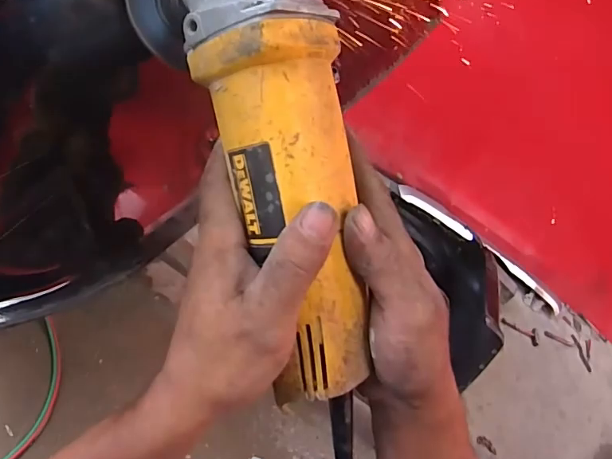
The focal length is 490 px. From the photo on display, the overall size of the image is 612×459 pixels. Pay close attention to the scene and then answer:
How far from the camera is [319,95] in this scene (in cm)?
23.6

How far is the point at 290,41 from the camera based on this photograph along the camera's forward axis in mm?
218

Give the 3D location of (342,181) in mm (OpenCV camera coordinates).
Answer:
(19, -24, 246)

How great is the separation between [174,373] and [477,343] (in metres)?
2.205

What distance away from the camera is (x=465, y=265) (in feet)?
7.999

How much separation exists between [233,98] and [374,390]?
191 mm

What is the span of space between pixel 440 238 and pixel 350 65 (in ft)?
6.692

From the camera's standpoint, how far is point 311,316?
9.57 inches

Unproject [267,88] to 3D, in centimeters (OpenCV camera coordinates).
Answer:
(-1.6, -6.6, 22.3)

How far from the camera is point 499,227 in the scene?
9.435 feet

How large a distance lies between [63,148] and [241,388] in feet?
0.538

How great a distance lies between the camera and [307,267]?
22.0 centimetres

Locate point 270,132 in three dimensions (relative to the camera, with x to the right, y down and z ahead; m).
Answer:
(-0.016, -0.045, 0.228)

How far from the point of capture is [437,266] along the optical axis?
2346 mm

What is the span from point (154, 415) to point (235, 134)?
15.6 cm

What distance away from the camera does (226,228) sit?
0.244 meters

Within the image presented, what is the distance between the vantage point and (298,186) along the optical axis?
0.760 ft
